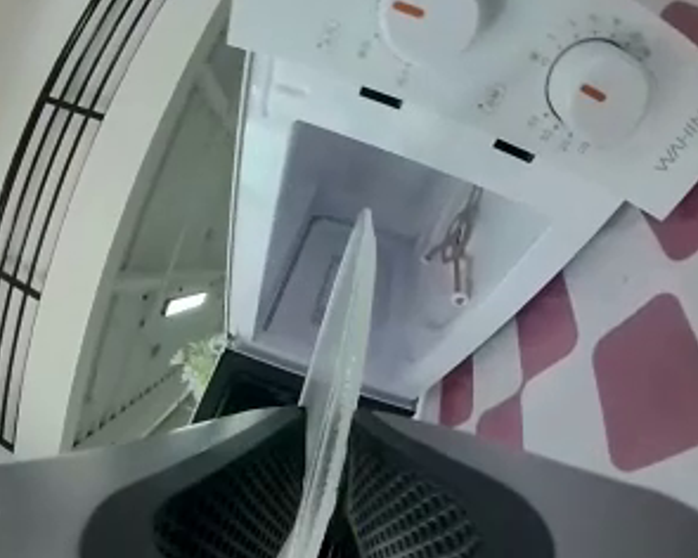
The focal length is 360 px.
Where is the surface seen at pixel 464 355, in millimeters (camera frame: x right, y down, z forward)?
(107, 72, 324)

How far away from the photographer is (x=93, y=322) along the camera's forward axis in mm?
2228

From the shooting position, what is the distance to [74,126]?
2142 mm

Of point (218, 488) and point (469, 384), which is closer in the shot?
point (218, 488)

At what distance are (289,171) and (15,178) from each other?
3.263 metres

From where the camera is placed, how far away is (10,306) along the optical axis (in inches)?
85.75

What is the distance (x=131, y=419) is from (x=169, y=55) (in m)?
3.665

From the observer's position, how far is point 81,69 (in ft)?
6.860

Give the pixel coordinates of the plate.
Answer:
[339, 339]

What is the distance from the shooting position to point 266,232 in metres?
0.244

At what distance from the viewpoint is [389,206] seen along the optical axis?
1.711 ft

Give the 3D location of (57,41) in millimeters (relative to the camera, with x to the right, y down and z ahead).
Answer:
(-2347, -1876, 2011)

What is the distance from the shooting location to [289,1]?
10.8 centimetres

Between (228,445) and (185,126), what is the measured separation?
287.2 centimetres

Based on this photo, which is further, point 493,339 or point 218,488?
point 493,339

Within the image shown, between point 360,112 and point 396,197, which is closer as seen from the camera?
point 360,112

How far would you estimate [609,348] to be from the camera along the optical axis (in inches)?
7.10

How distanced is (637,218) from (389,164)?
13.28 inches
